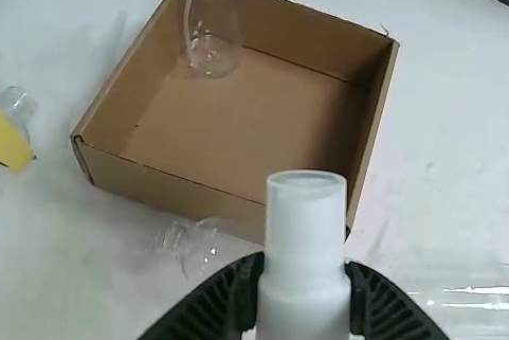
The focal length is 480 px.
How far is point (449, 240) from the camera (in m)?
0.315
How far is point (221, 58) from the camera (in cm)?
34.5
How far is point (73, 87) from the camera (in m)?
0.324
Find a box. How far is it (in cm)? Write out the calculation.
Pixel: (113, 158)
Endpoints: (116, 71), (371, 148)
Apparent size = √((371 - 116)² + (148 - 71)²) = 266 px
Real size ≈ 15.3 cm
Distance = focal length · real size / apparent size = 480 · 15.3 / 266 = 27.6 cm
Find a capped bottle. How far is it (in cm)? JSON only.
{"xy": [214, 25], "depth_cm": 32.2}
